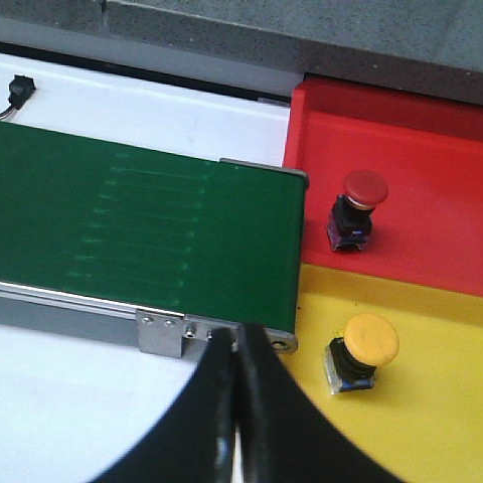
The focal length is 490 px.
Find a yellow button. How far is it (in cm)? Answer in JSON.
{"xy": [369, 341], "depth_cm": 33.5}
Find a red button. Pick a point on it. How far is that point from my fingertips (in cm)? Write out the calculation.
Where the fingertips would meet: at (247, 365), depth ≈ 11.7 cm
Red button: at (364, 190), depth ≈ 41.0 cm
Ahead = object depth - fingertip depth = 41.0 - 11.7 = 29.3 cm
Right of the fingertips ≈ 10.4 cm
Down from the fingertips ≈ -6.4 cm
Distance = √(ahead² + right² + down²) = √(29.3² + 10.4² + (-6.4)²) = 31.7 cm
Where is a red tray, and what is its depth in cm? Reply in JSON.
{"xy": [450, 151], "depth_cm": 56.3}
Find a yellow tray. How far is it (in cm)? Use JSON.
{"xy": [460, 434], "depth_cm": 37.7}
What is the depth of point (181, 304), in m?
0.343
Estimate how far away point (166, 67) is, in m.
0.574
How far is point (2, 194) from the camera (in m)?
0.382
